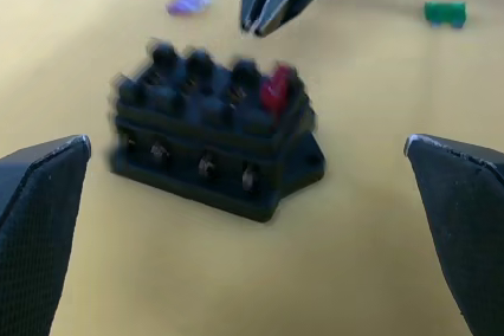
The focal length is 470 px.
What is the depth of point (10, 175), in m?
0.073
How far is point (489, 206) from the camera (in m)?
0.072
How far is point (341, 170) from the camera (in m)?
0.163
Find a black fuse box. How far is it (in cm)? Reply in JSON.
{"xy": [217, 135], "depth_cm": 15.0}
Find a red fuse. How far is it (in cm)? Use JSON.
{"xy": [273, 90], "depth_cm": 14.6}
